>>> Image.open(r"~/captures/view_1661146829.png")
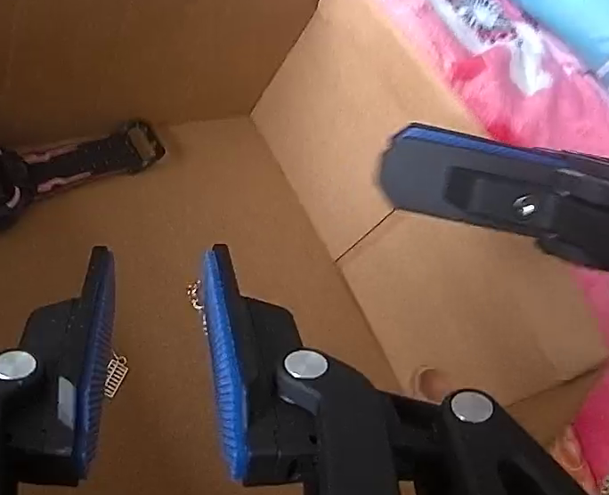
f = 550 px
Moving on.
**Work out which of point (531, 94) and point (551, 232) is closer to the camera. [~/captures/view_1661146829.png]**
Point (551, 232)

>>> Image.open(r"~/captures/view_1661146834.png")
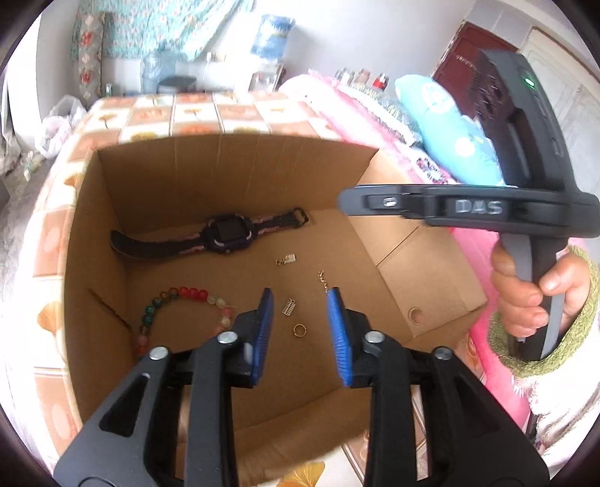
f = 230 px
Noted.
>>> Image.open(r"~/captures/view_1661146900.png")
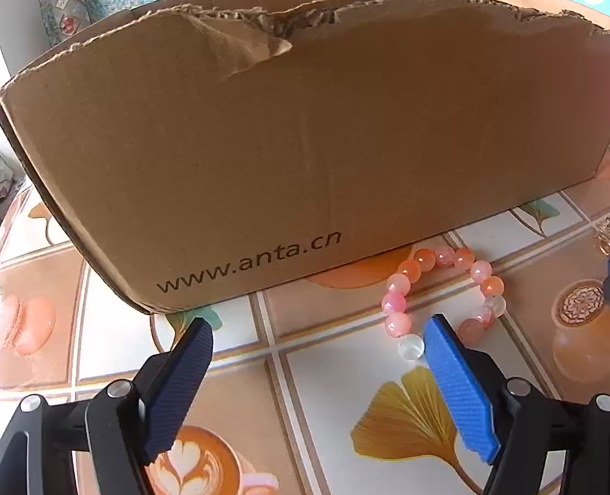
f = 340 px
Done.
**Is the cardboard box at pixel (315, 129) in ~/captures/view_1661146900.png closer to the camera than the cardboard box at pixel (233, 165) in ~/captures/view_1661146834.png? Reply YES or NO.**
YES

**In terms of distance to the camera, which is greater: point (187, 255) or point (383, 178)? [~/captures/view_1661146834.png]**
Point (383, 178)

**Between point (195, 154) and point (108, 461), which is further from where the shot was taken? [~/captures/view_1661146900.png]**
Point (195, 154)

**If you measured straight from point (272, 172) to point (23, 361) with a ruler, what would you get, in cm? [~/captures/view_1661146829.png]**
23.9 cm

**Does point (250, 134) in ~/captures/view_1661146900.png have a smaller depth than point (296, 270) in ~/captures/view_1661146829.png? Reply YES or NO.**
YES

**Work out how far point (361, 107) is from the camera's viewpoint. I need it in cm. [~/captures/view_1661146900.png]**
9.1 cm

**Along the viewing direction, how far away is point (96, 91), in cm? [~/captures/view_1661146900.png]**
6.4 cm

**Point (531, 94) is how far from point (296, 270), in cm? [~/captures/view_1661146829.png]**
30.7 cm

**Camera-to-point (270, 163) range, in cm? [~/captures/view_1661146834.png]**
21.5 cm

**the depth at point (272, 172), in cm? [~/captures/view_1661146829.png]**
30.5 cm

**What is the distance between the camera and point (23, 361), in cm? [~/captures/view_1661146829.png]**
7.6 cm

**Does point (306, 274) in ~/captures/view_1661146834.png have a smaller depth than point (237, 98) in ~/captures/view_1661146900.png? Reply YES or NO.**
NO

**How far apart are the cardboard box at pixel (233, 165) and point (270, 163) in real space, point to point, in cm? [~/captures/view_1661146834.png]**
3.7 cm

